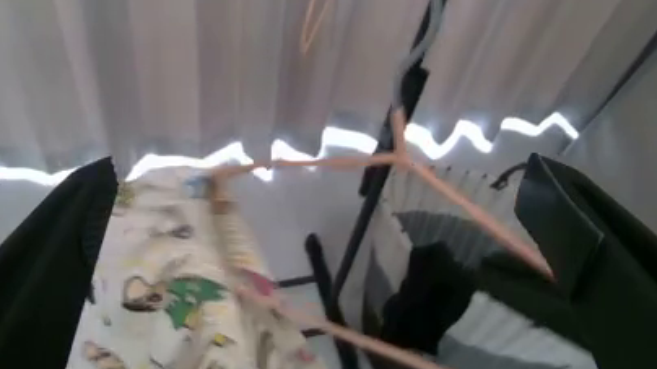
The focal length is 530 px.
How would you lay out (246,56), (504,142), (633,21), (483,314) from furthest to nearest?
1. (504,142)
2. (633,21)
3. (246,56)
4. (483,314)

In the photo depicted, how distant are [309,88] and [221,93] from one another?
243mm

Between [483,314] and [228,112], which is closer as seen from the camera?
[483,314]

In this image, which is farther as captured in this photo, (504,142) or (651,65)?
(504,142)

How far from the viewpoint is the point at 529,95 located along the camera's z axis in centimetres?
173.7

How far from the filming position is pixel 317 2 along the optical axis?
4.158 ft

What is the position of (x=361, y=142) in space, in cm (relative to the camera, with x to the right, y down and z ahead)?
(10.2, -13.3, 169.0)

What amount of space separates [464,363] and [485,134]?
3.145 ft

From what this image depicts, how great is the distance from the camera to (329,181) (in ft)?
5.26

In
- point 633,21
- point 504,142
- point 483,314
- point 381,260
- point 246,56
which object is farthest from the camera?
point 504,142

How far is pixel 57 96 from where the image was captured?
1.22 meters

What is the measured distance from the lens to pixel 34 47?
1108mm

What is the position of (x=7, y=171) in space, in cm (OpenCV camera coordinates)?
(-86.6, -3.5, 134.5)

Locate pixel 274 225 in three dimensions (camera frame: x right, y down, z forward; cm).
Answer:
(-15.3, 11.4, 146.6)

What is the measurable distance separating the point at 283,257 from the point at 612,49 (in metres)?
1.13

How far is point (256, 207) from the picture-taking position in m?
1.49

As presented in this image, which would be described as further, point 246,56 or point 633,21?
point 633,21

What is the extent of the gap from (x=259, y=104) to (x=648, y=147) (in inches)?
43.52

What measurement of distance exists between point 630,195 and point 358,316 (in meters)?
0.91

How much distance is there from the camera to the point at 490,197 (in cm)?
113.1

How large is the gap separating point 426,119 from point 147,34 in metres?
0.90

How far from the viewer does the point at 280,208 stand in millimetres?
1502

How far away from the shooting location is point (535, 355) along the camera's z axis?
3.201 feet
